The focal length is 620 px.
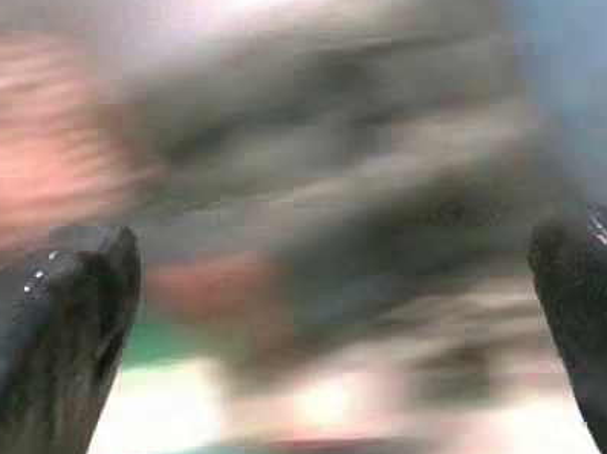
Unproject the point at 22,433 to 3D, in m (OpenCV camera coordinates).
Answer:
(-0.030, 0.022, 0.066)

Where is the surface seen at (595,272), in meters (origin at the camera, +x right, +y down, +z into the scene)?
(0.038, 0.006, 0.082)

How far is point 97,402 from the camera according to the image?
3.51 inches

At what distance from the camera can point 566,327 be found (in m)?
0.093

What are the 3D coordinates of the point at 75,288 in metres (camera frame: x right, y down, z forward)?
(-0.027, 0.007, 0.074)

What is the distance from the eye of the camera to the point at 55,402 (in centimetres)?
7.4

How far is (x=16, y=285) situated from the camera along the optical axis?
6.9cm

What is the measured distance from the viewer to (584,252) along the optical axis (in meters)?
0.083

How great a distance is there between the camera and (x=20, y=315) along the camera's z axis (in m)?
0.066

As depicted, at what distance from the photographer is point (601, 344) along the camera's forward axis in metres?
0.085

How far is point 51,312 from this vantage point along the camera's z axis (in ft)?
0.232

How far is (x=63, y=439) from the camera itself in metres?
0.078
